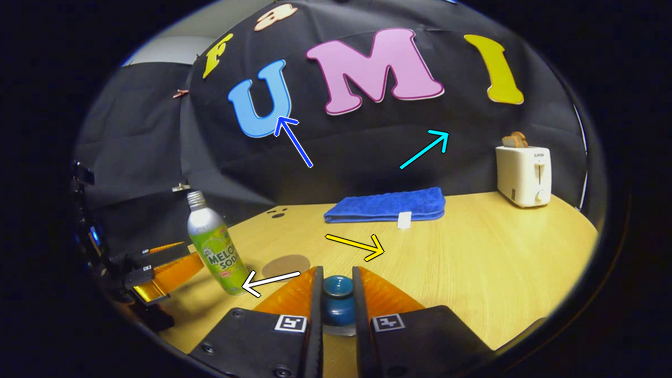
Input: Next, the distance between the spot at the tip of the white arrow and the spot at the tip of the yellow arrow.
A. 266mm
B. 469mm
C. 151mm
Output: A
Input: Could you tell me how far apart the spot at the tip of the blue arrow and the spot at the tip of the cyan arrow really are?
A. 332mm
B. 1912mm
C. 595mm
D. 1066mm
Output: C
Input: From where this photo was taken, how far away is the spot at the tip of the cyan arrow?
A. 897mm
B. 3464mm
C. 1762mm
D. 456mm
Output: D
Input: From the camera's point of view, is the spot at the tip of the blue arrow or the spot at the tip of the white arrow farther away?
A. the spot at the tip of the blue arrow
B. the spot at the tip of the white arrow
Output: A
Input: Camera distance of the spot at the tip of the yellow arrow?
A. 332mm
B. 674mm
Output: A
